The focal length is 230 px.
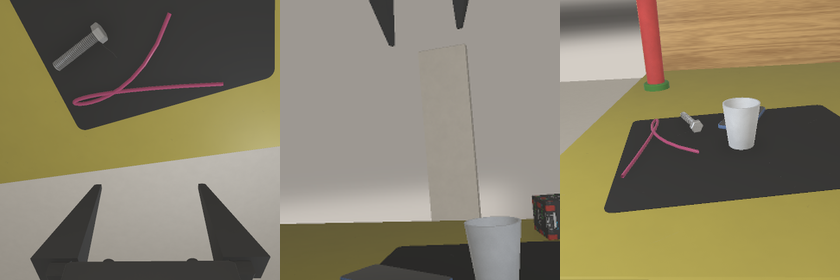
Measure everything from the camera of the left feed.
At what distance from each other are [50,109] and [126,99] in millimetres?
141

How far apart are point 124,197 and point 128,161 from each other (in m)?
1.248

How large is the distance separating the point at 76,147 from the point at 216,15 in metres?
0.342

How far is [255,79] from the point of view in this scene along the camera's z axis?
39.3 cm

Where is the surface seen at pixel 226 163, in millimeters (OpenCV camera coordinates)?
(581, 154, 1512)

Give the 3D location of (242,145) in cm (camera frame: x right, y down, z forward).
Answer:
(21.4, 1.2, 47.0)

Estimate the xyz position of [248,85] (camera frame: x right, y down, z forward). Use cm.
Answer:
(19.3, -9.7, 40.1)

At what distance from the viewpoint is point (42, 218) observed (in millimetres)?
1797

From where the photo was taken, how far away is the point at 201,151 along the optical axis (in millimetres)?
478

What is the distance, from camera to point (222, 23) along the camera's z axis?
34.7 cm

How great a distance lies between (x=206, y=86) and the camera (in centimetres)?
39.6

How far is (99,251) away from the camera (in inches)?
80.05

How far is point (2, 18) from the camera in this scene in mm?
349

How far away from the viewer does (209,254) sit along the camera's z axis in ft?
6.809

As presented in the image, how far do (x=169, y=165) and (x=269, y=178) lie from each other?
0.729 m

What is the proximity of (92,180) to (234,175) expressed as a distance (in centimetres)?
98.5

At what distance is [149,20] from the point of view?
0.347 metres
